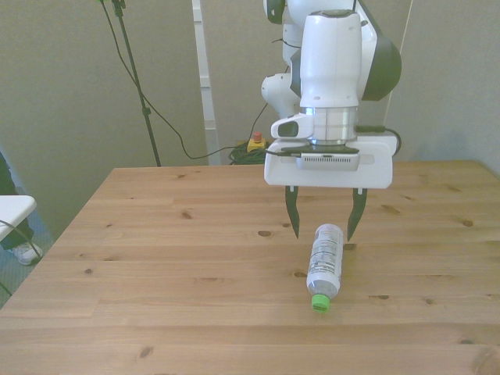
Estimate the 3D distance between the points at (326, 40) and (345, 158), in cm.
17.0
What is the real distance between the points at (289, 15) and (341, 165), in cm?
37.9
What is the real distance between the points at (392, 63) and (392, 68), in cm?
0.7
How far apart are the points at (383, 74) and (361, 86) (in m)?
0.04
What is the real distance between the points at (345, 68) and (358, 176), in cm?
16.1
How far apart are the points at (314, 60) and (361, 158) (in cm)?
16.0
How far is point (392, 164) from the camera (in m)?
0.46
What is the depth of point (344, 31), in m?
0.40
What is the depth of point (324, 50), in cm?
40.7
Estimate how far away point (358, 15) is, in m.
0.56
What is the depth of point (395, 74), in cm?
48.9
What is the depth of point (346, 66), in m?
0.41
